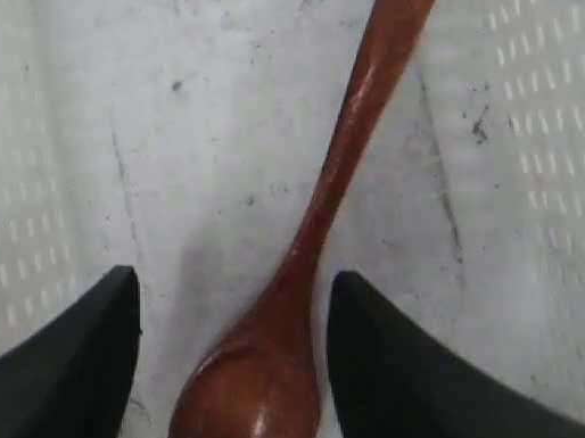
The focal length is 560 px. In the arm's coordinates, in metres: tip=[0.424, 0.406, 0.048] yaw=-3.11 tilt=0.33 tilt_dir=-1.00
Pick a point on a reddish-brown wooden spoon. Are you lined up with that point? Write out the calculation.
Reddish-brown wooden spoon: pixel (293, 291)
Going straight down, the gripper lands at: (247, 274)
Error right in the picture: about 0.013 m
Error up in the picture: about -0.002 m
Picture right, in the arm's axes = (cos(yaw), sin(yaw)) = (cos(-3.11), sin(-3.11)) = (-1.000, -0.032)
Picture up, in the arm's axes = (-sin(yaw), cos(yaw)) = (0.032, -1.000)
Move = error right * picture right + error up * picture up = 0.013 * (-1.000, -0.032) + (-0.002) * (0.032, -1.000) = (-0.013, 0.002) m
Goal = tip + move = (0.424, 0.406) + (-0.013, 0.002) = (0.411, 0.408) m
Length of the move = sqrt((-0.013)^2 + 0.002^2) = 0.013 m
Lined up (within 0.02 m)? 0.013 < 0.02, so yes
